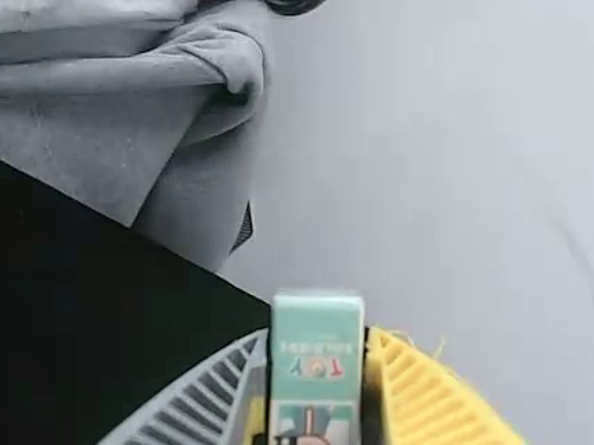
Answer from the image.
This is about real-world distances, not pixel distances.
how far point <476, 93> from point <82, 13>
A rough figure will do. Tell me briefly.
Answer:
About 0.77 m apart.
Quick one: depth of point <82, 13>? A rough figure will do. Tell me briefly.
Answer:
Maybe 0.46 m.
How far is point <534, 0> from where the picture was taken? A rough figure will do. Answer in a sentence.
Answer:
I'd estimate 1.07 m.
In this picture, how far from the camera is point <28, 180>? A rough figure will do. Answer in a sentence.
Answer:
Its depth is about 0.48 m.
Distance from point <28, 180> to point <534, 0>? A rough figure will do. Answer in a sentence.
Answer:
They're about 0.92 m apart.
